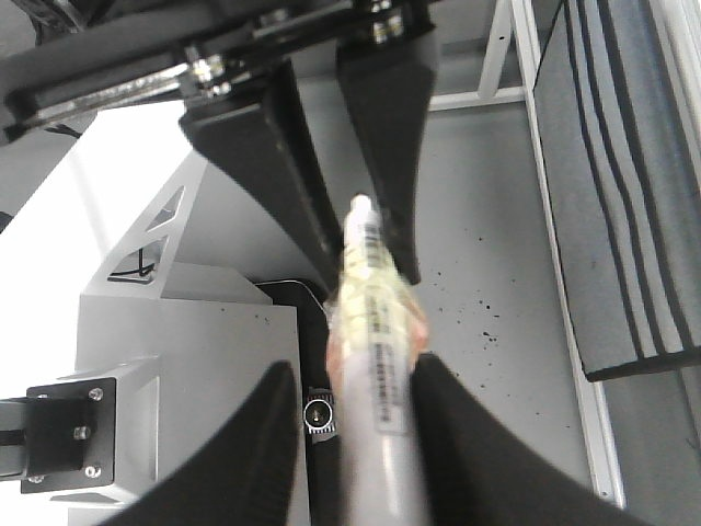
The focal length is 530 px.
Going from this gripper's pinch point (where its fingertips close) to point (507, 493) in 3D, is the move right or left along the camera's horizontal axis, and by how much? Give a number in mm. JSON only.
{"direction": "right", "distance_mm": 18}

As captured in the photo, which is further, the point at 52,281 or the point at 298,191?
the point at 52,281

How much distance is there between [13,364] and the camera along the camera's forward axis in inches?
19.15

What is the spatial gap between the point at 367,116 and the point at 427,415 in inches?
2.58

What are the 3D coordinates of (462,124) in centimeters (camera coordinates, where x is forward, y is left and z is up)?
(120.2, -24.1, 28.4)

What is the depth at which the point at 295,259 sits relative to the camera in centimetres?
116.8

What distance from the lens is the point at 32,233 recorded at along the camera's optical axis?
18.87 inches

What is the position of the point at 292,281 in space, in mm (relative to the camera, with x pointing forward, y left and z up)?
(1100, 128, -61)

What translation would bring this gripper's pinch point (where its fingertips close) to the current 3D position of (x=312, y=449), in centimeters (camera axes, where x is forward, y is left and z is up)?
(79.8, 7.3, -30.5)

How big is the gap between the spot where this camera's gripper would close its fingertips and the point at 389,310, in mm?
20

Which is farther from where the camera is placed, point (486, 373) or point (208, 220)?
point (208, 220)

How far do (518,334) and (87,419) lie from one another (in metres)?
0.86

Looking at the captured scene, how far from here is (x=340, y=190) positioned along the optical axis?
120.4 cm

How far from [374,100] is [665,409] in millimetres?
1081

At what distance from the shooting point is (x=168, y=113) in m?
0.44

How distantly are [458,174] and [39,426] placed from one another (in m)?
0.98

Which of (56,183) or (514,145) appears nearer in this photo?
(56,183)

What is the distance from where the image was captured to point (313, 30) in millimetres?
107

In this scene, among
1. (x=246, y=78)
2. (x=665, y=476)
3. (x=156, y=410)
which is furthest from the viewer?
(x=665, y=476)

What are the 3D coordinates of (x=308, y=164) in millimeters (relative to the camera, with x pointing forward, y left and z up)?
(139, 12, 22)

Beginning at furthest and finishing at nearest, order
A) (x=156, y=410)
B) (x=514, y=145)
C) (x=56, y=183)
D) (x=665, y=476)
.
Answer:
(x=514, y=145)
(x=665, y=476)
(x=156, y=410)
(x=56, y=183)

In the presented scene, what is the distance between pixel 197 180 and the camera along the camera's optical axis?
0.48 meters

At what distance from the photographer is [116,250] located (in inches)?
19.01

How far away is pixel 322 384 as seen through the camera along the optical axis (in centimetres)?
101.6

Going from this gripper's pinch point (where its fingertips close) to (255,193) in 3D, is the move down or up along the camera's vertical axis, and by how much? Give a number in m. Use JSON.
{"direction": "up", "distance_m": 0.046}

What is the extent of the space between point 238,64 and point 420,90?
0.04 metres
